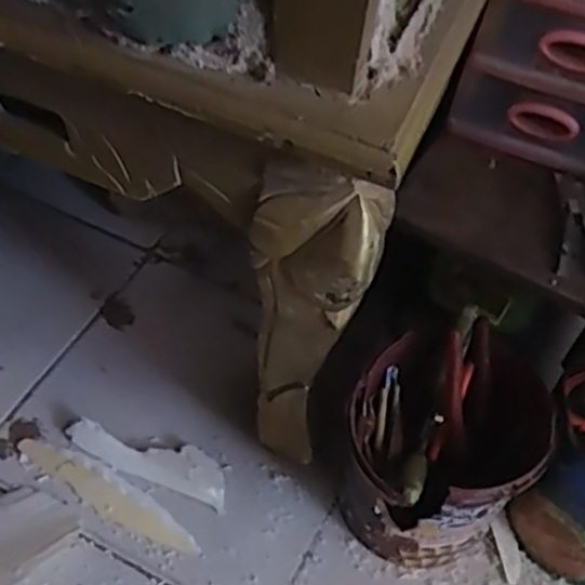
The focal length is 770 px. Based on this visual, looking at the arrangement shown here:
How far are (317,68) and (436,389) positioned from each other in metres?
0.303

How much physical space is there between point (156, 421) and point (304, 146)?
0.368 meters

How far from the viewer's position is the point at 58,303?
2.503 ft

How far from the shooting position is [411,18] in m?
0.433

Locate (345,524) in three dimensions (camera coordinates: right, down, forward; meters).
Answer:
(0.045, 0.198, 0.646)

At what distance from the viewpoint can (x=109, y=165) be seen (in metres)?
0.474

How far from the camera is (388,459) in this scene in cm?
61.5

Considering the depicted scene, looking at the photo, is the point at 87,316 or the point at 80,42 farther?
the point at 87,316

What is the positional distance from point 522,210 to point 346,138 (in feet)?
0.723

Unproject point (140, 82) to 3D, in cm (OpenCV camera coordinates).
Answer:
(-7.9, -10.8, 40.6)

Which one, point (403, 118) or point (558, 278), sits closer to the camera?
point (403, 118)

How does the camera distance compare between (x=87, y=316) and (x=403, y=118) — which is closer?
(x=403, y=118)

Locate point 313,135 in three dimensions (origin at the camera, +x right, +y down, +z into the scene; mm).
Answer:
(10, -77, 391)

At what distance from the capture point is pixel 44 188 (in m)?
0.802

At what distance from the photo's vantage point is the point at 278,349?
1.899ft

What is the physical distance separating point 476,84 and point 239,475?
14.53 inches

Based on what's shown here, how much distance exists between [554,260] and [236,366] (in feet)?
1.155

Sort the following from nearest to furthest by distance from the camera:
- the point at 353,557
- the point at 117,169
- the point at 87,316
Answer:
the point at 117,169 → the point at 353,557 → the point at 87,316

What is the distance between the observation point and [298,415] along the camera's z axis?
0.622 meters

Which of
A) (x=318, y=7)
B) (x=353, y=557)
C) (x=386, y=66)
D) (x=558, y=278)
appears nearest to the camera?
(x=318, y=7)

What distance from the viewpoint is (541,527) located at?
61.5 cm

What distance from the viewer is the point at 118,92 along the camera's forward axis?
0.419 meters
